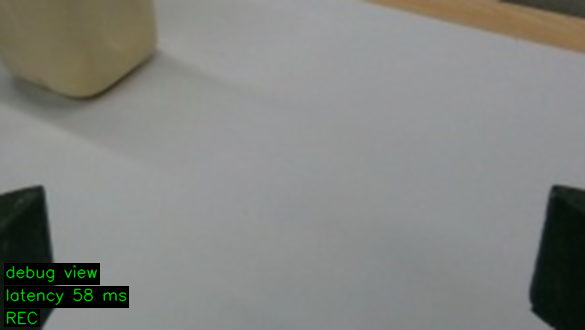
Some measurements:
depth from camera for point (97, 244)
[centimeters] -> 22.9
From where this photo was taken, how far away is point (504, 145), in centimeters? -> 29.0
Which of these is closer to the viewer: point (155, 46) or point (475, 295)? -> point (475, 295)
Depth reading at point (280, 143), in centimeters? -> 28.4
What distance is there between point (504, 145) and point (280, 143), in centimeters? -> 11.9
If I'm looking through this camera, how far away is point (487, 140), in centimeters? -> 29.3
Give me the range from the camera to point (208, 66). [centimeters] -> 33.9
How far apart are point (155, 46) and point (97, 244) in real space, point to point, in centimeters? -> 15.3
